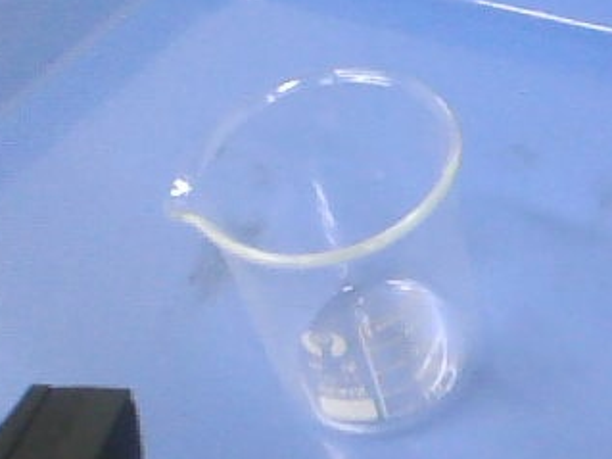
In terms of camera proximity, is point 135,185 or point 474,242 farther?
point 135,185

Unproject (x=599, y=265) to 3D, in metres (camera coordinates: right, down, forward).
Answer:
(0.066, 0.008, 0.210)

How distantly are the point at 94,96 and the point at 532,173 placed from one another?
13.6 centimetres

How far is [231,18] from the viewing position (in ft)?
1.010

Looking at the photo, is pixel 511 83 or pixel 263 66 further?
pixel 263 66

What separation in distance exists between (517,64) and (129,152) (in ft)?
0.365

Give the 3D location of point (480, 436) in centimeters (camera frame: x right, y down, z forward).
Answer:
(3.5, 4.1, 18.8)

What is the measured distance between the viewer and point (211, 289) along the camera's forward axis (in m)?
0.229

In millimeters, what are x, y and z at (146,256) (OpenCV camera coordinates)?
(-39, 7, 241)

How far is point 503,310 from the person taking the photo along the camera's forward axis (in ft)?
0.680

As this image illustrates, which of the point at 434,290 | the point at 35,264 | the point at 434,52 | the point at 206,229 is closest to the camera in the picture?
the point at 206,229

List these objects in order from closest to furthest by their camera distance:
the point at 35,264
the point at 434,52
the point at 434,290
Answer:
the point at 434,290 < the point at 35,264 < the point at 434,52

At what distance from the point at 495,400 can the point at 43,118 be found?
6.50 inches

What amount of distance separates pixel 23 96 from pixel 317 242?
0.368 ft

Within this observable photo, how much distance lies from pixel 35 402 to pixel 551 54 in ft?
0.642

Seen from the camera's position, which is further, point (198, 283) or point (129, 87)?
point (129, 87)

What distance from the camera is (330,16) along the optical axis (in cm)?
29.6

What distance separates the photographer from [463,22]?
0.906 ft

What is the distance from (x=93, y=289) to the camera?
237 millimetres

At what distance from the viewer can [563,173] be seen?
0.758 ft

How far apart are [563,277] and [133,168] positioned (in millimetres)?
122

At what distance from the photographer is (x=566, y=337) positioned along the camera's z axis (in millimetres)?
199

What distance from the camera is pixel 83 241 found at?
249 millimetres
